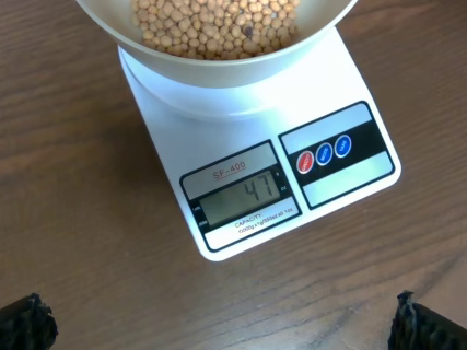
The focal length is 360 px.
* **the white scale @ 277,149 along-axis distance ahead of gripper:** 6.4 in.
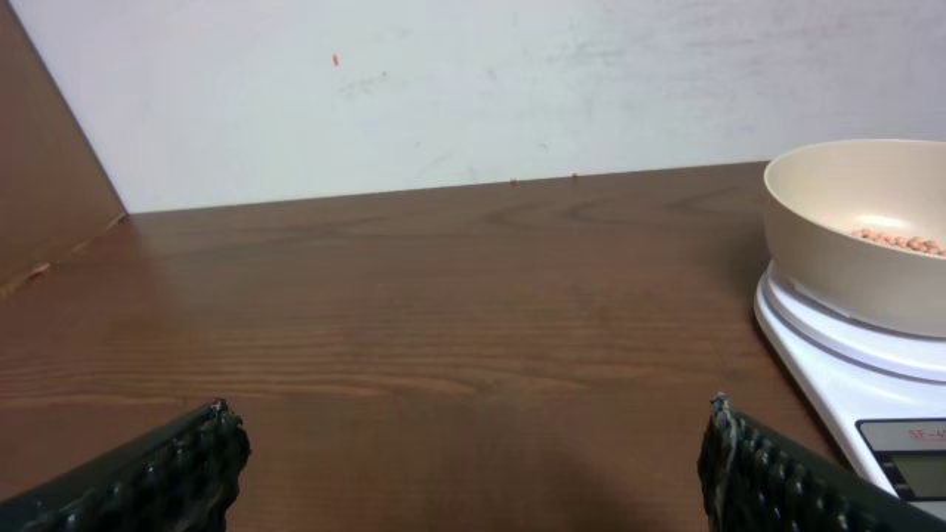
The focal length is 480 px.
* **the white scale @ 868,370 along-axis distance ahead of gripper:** 5.8 in.
